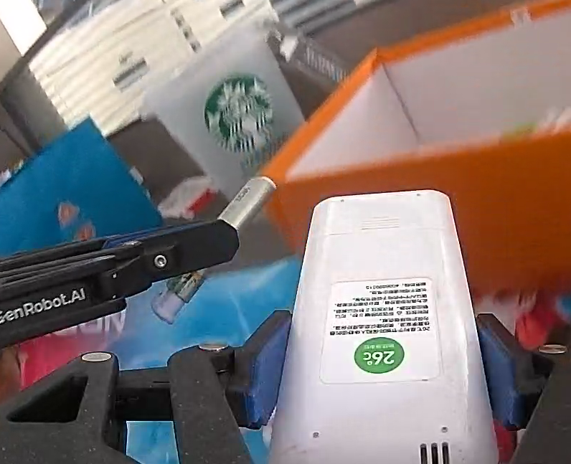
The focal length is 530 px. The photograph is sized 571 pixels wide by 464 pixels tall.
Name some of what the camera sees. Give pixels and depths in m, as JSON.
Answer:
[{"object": "white remote control", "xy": [379, 317], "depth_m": 0.120}, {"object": "box", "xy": [542, 208], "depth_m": 0.230}]

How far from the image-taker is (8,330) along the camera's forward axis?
0.518 ft

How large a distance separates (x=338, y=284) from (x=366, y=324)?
1.6 cm

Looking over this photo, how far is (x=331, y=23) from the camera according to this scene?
0.585m

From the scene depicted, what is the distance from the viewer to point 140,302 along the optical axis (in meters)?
0.556

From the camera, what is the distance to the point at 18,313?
0.527ft

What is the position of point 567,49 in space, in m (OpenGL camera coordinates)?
(0.210, 0.138, -0.348)

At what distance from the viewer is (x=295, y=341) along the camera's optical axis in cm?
12.1

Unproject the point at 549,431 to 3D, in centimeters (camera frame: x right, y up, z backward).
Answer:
(3.5, -2.8, -6.4)

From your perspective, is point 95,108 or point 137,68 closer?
point 137,68

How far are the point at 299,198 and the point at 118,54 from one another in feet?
1.911

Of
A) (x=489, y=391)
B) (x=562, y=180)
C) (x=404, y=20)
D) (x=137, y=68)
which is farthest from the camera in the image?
(x=137, y=68)

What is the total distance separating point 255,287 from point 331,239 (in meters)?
0.330

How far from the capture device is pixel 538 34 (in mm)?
355

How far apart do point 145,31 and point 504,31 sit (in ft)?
1.757

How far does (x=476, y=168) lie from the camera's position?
9.31 inches

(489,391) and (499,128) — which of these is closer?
(489,391)

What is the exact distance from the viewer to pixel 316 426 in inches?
4.00
